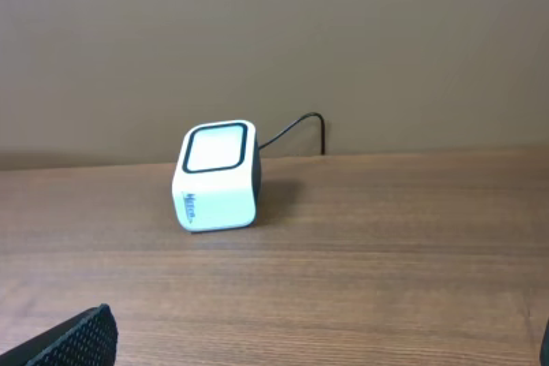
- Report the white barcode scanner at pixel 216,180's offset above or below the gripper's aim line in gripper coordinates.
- It's 14.0cm down in the gripper's frame.
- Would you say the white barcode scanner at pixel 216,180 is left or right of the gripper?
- Looks like left.
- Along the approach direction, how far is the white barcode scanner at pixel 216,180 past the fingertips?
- Around 35.8cm forward.
